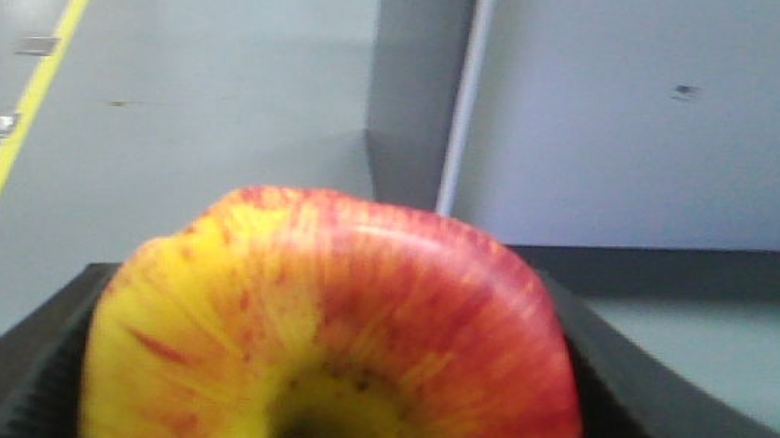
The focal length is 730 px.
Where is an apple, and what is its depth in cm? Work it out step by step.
Pixel: (316, 351)
Edge pixels: (86, 350), (566, 350)
Size in the image = 566 - 86 = 480 px
Physical size ≈ 5.9 cm
Distance from the camera = focal length * physical size / size in the image = 730 * 5.9 / 480 = 9.0 cm
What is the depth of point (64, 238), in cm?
170.2
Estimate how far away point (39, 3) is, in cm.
263.7
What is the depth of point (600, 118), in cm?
154.7
